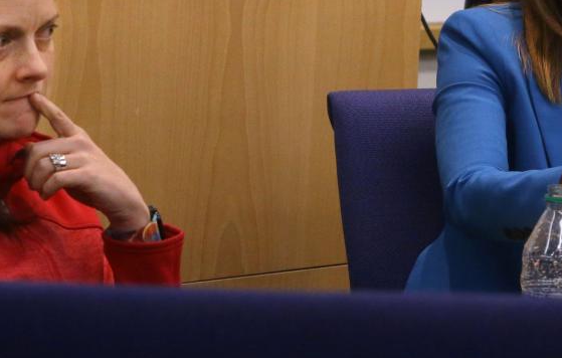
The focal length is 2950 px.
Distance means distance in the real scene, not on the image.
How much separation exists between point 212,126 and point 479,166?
527 mm

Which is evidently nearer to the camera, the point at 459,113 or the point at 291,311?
the point at 291,311

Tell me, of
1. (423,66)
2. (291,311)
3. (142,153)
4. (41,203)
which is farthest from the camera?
(423,66)

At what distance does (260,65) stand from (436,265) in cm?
46

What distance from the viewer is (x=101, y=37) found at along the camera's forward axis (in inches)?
180

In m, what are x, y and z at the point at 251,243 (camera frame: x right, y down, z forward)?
(-0.05, 0.11, 4.98)

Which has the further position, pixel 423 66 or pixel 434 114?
pixel 423 66

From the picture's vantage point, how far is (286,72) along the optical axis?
5.01 metres

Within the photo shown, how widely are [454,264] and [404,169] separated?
27 centimetres

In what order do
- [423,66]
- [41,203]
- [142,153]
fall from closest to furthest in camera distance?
[41,203]
[142,153]
[423,66]

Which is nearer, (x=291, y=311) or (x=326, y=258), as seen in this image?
(x=291, y=311)

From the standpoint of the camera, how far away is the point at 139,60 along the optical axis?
467cm

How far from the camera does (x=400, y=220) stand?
4954 millimetres

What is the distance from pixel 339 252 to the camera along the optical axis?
17.2 feet

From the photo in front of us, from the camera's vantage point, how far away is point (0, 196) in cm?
373

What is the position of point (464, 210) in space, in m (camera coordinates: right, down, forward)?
(0.28, 0.05, 4.50)

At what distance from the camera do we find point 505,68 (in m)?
4.90

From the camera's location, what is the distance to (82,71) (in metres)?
4.55

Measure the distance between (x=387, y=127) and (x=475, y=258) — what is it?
0.30 m

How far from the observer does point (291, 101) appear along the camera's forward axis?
5.06 metres

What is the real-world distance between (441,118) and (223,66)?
0.37m

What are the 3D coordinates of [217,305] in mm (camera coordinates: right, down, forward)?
(-31, 61, 1435)

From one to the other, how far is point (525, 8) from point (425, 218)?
0.41 meters
